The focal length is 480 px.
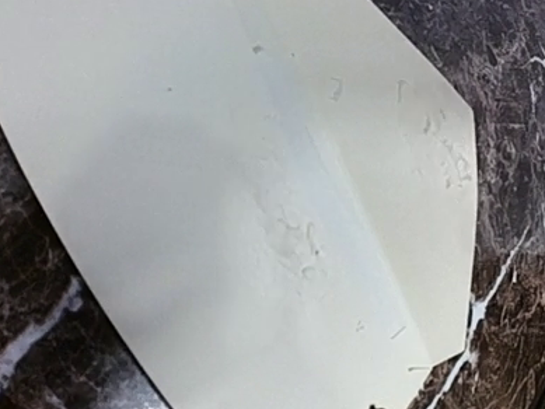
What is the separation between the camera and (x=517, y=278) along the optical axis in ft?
0.957

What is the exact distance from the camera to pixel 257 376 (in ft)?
0.506

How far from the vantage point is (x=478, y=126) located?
27.4 cm

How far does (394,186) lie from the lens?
8.32 inches

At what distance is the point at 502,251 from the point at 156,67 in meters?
0.237

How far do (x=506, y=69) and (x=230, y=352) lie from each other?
0.294 m

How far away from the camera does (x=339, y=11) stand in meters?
0.200

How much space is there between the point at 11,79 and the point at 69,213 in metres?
0.040

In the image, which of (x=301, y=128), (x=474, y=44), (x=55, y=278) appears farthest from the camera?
(x=474, y=44)

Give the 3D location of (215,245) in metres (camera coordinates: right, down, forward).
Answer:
(-0.018, 0.013, 0.149)

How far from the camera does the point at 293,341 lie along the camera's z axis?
6.50 inches

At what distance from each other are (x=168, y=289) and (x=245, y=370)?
3.9 cm

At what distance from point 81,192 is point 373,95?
0.134 m

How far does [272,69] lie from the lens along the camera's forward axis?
0.171 meters

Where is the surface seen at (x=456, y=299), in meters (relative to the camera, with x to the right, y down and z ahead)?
(0.096, 0.050, 0.237)

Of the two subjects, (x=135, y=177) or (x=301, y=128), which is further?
(x=301, y=128)

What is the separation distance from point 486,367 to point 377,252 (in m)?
0.126

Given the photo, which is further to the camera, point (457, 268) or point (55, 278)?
point (457, 268)

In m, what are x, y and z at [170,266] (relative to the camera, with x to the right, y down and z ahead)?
(-0.030, 0.018, 0.139)

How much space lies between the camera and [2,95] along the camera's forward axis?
0.370 ft

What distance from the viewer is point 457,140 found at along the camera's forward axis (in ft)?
0.821

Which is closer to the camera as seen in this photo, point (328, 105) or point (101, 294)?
point (101, 294)

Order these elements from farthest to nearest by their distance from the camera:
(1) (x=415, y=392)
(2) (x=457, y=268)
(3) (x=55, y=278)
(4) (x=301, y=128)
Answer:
(2) (x=457, y=268), (1) (x=415, y=392), (4) (x=301, y=128), (3) (x=55, y=278)
